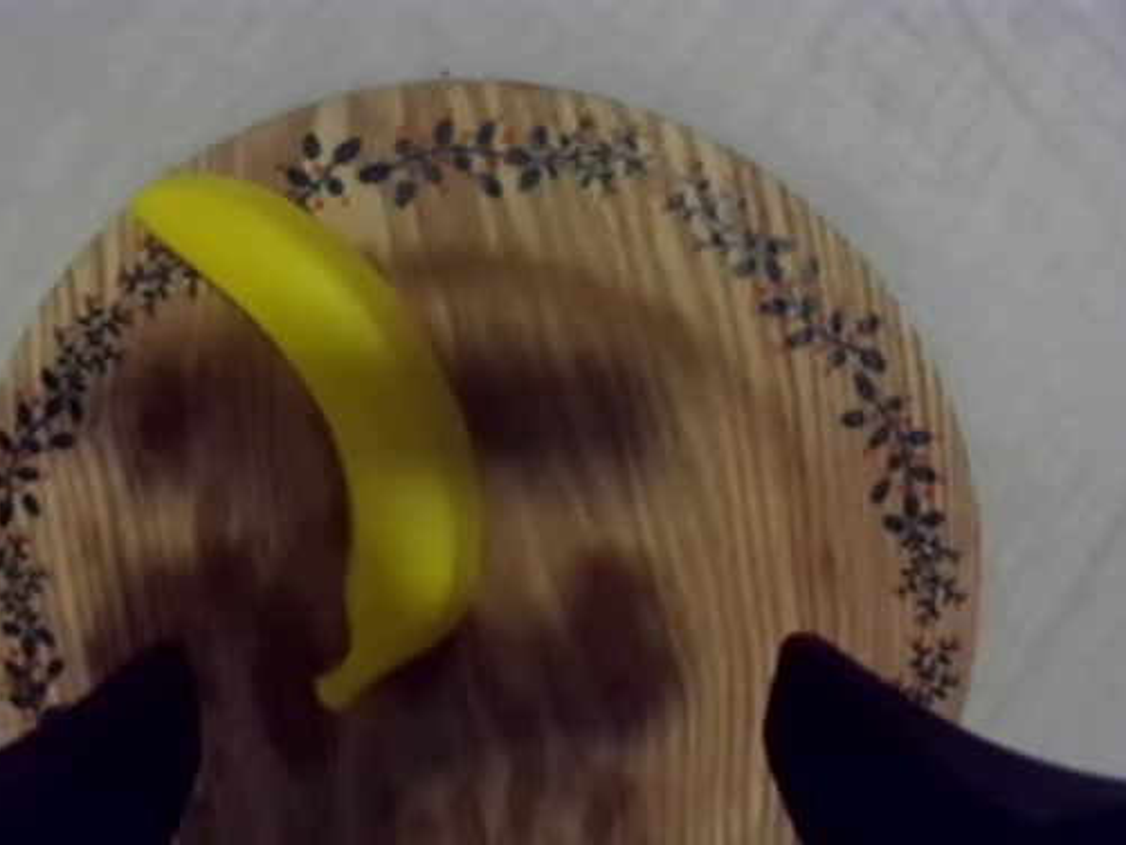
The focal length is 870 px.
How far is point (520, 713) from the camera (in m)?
0.254
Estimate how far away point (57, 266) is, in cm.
25.9
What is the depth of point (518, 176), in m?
0.242
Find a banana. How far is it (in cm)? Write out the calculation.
Position in the image: (259, 248)
Edges: (247, 183), (425, 648)
Span in the image = √((425 − 247)² + (648 − 183)²) = 498 px
Physical span ≈ 14.1 cm
Depth = focal length × physical span / span in the image = 870 × 14.1 / 498 = 24.6 cm
